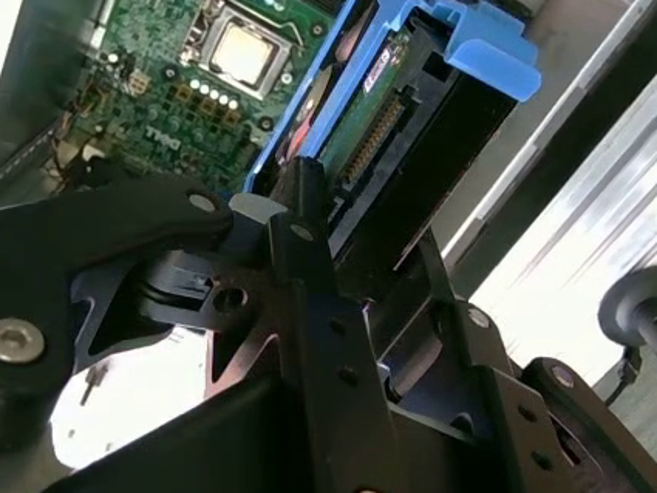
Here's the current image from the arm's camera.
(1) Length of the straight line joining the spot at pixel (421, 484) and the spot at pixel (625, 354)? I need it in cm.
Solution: 54.6 cm
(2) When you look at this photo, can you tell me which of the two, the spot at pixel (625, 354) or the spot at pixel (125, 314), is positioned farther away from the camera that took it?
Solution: The spot at pixel (625, 354)
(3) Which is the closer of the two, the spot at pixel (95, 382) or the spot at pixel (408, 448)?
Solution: The spot at pixel (408, 448)
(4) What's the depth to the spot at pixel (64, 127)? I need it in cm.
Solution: 43.5 cm
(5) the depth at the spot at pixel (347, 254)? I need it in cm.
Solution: 14.1 cm
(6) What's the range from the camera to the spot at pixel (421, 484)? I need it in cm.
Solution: 8.1 cm
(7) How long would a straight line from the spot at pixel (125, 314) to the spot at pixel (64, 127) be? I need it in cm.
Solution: 37.9 cm
